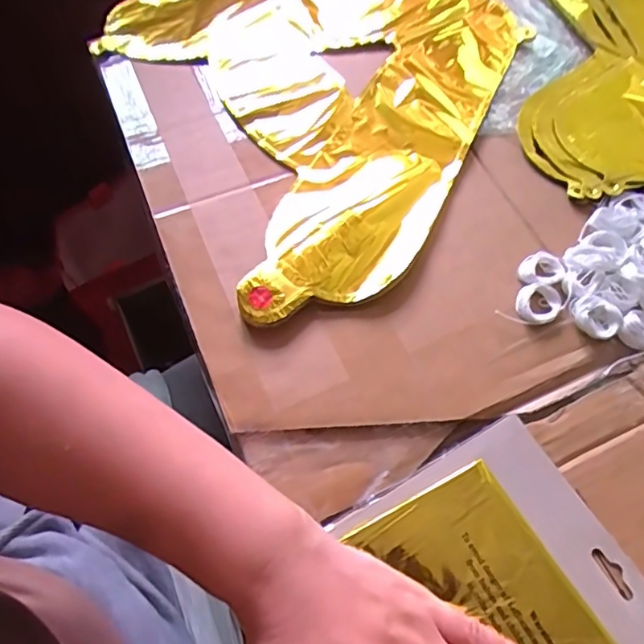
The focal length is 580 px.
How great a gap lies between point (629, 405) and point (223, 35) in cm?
48.6

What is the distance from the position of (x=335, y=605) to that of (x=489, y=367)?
0.577 feet

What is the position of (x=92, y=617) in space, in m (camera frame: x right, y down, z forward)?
(-0.144, 0.185, 0.374)

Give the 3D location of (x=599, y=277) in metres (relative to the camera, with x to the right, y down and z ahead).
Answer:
(0.193, -0.031, 0.394)

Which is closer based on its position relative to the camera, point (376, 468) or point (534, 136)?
point (376, 468)

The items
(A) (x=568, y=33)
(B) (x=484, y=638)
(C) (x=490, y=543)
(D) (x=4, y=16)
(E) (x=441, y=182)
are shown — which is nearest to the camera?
(B) (x=484, y=638)

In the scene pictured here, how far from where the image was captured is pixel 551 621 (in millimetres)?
296

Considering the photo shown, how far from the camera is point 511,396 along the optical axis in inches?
14.22

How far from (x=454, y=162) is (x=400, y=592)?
314 millimetres

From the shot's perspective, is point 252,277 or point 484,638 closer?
point 484,638

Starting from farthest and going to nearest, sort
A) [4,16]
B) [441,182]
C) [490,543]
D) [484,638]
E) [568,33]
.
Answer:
[568,33] > [441,182] > [4,16] > [490,543] > [484,638]

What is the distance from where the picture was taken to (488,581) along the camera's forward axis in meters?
0.307

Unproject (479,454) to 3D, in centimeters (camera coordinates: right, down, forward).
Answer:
(9.4, 7.9, 34.3)

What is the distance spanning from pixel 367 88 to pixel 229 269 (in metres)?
0.218

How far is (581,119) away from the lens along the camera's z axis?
47.8cm

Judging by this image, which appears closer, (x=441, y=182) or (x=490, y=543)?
(x=490, y=543)

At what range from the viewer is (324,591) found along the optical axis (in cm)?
27.0

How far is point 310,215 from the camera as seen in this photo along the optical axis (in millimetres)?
429

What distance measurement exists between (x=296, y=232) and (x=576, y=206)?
218 mm

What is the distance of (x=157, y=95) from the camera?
511 millimetres

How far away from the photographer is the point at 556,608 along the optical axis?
11.75 inches

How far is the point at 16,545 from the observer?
0.411 meters

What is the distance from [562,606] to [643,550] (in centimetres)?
5.9
